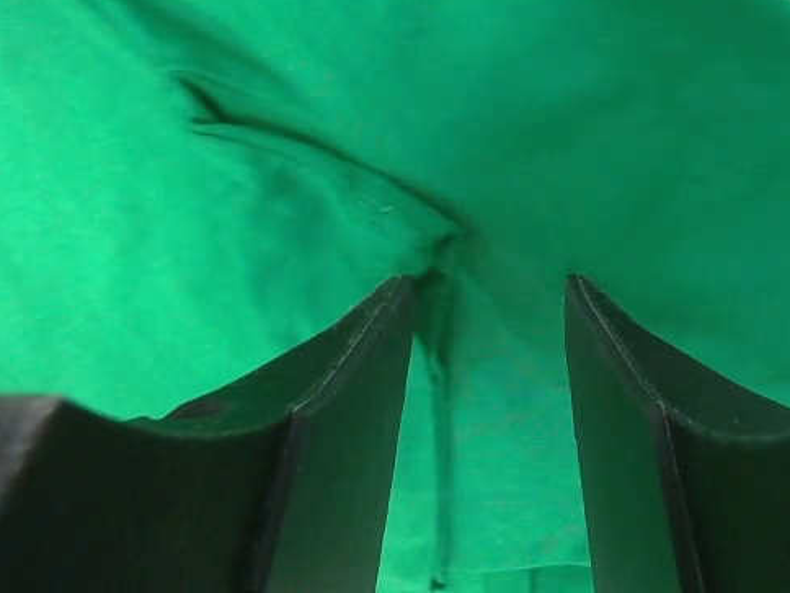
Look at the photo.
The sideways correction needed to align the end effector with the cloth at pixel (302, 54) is 4.5 centimetres left.
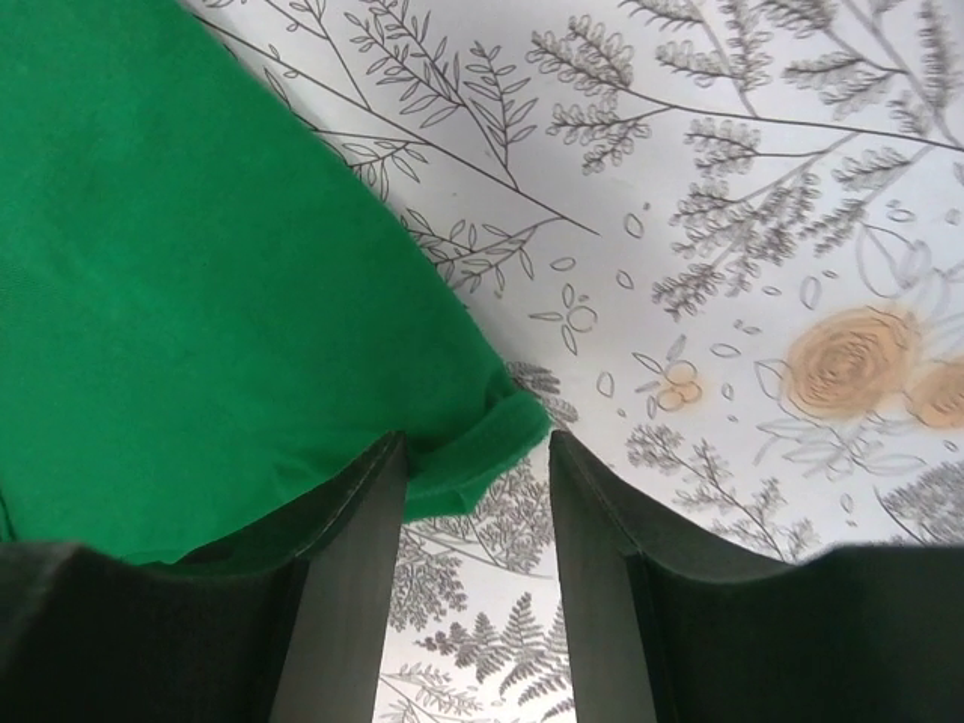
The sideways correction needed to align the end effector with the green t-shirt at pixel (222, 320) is 6.8 centimetres left.
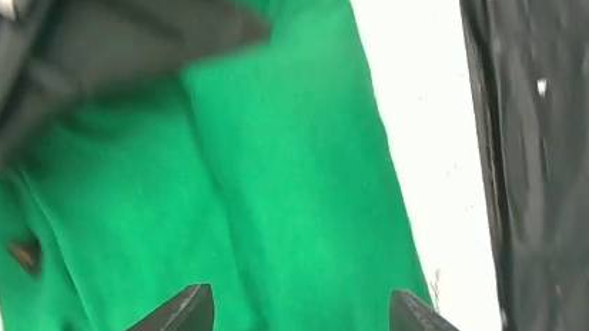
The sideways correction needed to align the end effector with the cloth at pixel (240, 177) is 2.6 centimetres left.
